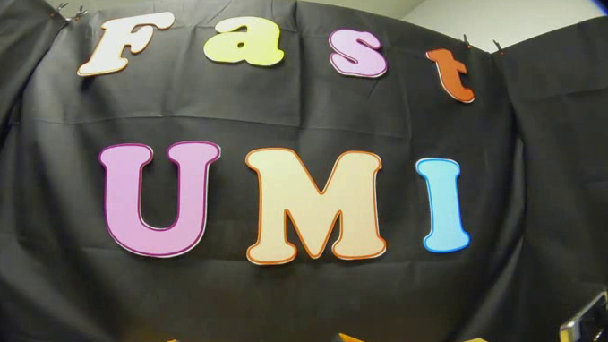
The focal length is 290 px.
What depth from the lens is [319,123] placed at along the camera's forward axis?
744 millimetres

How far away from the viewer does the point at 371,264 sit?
0.649 metres

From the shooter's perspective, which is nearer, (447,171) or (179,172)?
(179,172)

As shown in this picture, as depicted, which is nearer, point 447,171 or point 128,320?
point 128,320

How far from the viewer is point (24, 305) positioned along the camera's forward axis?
1.356 ft

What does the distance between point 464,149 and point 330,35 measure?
0.584 meters

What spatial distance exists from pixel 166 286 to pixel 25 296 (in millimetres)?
457

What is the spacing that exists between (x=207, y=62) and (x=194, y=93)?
135mm

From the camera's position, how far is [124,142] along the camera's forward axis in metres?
0.635

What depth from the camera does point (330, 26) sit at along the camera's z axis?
0.891m

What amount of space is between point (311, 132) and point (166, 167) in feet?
1.229

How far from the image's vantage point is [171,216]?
0.611m

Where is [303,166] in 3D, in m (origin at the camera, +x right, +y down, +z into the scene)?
(-0.002, -0.014, 0.684)

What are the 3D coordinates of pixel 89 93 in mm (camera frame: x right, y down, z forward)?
(-615, -300, 658)

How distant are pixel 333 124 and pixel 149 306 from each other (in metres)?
0.712

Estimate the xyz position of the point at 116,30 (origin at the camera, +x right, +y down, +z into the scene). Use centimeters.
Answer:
(-61.3, -60.7, 74.3)

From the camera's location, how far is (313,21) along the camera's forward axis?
88.7 cm

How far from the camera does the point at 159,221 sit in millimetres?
605

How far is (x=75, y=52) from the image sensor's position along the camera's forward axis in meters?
0.690

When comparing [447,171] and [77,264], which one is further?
[447,171]

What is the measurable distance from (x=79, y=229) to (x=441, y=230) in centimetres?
95.1
